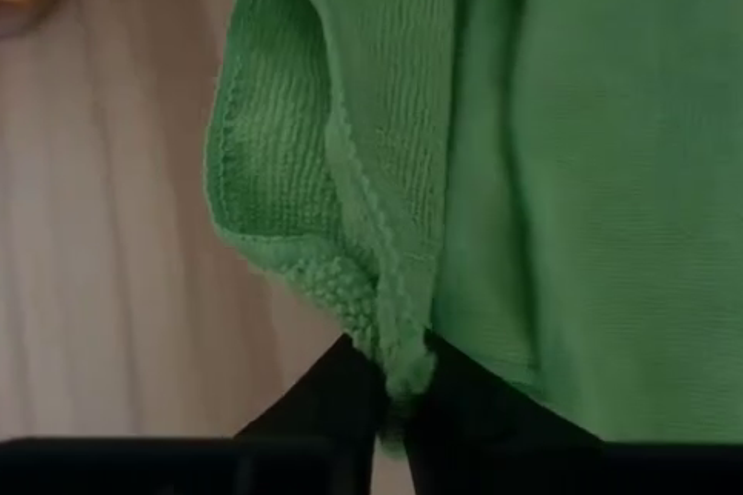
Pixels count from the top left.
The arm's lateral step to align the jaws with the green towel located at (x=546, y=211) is 0.050 m right.
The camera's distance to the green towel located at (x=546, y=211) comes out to 0.153 m.
